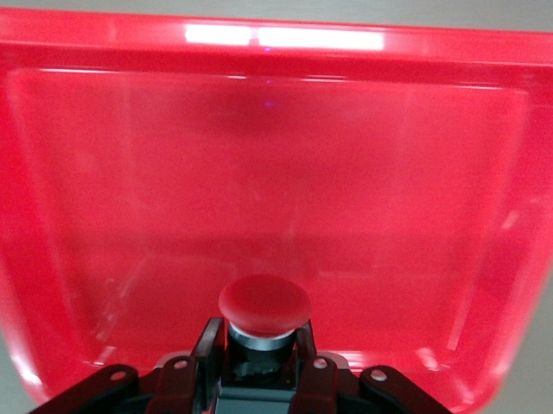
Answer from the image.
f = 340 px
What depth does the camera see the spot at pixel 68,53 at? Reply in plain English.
It's 16.5 cm away.
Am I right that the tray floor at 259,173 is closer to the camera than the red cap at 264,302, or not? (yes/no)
No
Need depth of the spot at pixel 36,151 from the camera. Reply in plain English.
Approximately 19.2 cm.
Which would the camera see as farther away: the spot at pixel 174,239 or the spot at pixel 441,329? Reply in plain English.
The spot at pixel 441,329 is further.
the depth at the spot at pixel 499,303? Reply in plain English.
Depth: 21.7 cm.
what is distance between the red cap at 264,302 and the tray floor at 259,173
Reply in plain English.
Close to 8.5 cm.
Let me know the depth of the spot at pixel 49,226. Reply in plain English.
21.1 cm from the camera.
